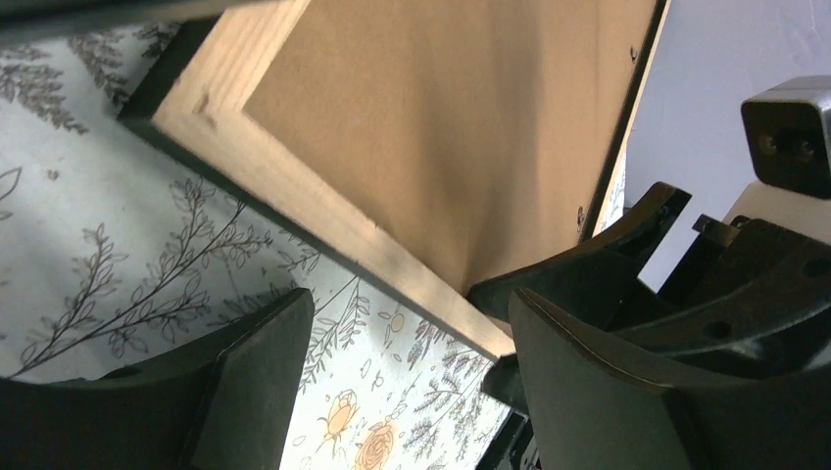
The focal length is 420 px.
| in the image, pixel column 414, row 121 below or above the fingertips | above |
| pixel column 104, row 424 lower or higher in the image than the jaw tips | lower |
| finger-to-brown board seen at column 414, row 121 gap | 7.0cm |
